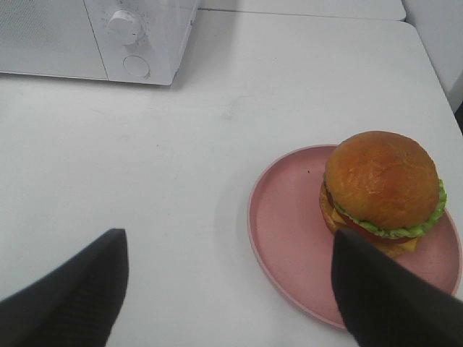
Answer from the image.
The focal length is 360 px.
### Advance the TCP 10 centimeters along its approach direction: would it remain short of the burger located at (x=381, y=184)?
Yes.

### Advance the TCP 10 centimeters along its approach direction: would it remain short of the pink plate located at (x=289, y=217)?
Yes.

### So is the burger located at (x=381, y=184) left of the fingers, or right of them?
Looks like right.

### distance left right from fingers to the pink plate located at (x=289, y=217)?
It comes to 6.7 centimeters to the right.

